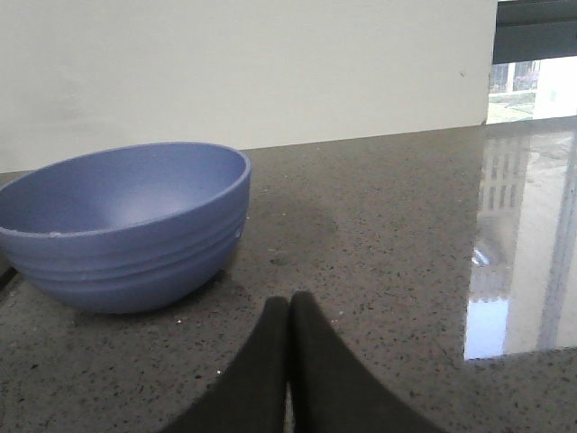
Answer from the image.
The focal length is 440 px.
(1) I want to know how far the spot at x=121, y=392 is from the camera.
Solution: Somewhere near 20.6 centimeters.
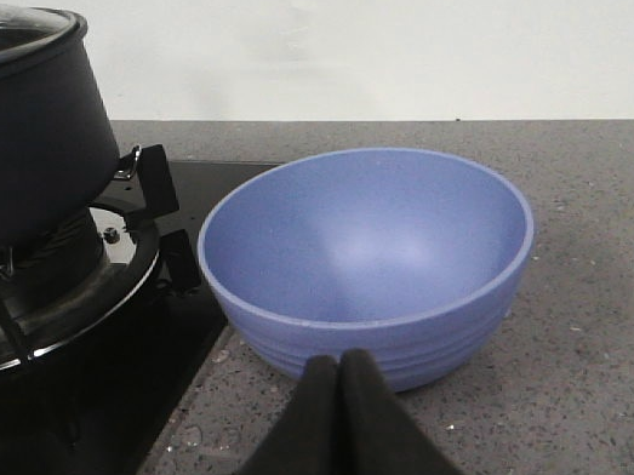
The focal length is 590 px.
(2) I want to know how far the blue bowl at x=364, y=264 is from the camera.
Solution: Somewhere near 33.1 centimeters.
